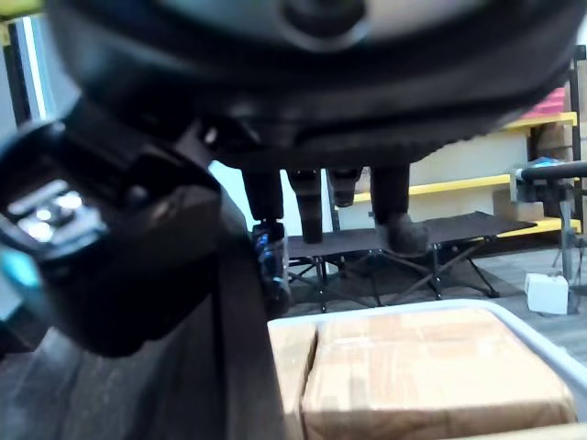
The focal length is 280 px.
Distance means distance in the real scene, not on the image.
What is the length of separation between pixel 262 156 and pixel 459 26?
1.79 inches

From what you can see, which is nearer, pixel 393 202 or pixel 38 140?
pixel 38 140

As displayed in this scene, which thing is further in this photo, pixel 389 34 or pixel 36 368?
pixel 36 368

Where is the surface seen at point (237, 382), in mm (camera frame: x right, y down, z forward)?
(-15, 37, 65)

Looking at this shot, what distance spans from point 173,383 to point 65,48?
69mm

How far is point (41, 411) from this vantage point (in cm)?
5.4

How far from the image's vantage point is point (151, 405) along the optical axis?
0.061 metres

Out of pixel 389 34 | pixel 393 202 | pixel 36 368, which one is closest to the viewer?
pixel 389 34

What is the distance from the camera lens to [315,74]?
0.047 metres

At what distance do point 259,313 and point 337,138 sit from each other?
51 millimetres

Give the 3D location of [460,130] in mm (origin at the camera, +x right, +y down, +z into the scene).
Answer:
(33, -20, 57)

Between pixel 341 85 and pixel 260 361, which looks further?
pixel 260 361

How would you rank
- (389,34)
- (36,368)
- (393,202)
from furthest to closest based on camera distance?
(393,202) → (36,368) → (389,34)

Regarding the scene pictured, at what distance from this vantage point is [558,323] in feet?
4.198

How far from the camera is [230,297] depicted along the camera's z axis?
0.071m

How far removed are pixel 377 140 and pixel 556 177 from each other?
1.785 m

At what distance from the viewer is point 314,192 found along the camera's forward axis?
0.138 meters

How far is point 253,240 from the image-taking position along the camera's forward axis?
0.320 ft

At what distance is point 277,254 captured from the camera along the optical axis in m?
0.103

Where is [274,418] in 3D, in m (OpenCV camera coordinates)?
(-0.007, 0.050, 0.071)

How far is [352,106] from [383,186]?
0.232 ft

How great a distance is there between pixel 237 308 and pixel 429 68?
66 millimetres

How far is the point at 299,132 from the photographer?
58mm
